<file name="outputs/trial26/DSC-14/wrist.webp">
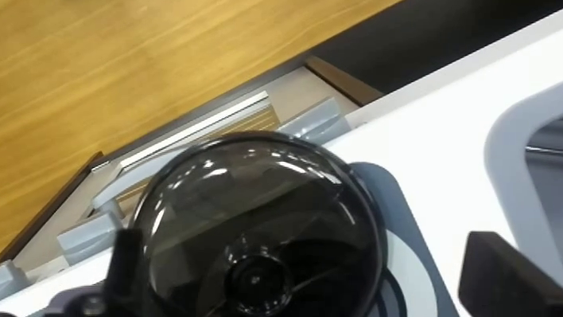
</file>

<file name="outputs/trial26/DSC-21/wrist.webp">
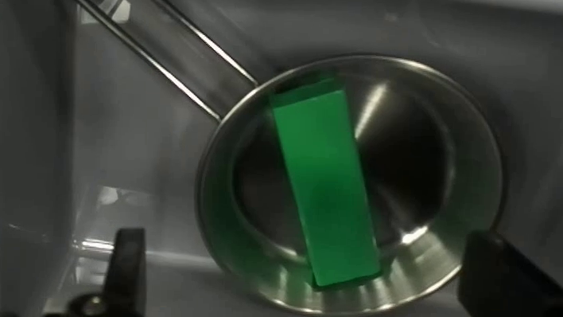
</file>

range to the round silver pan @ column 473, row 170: 24.6 centimetres
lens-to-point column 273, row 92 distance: 22.0 centimetres
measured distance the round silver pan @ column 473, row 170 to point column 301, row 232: 7.7 centimetres
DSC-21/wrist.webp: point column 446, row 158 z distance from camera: 25.1 centimetres
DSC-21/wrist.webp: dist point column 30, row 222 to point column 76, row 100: 5.4 centimetres
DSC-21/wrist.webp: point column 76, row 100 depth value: 23.7 centimetres
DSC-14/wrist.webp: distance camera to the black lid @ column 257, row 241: 27.3 centimetres
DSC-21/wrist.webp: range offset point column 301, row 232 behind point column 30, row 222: 5.3 centimetres
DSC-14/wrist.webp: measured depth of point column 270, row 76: 73.4 centimetres
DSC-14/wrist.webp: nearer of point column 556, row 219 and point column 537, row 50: point column 537, row 50
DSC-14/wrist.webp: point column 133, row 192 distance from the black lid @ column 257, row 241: 15.0 centimetres
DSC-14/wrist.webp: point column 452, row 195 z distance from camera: 28.2 centimetres
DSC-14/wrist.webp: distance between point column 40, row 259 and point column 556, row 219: 33.0 centimetres
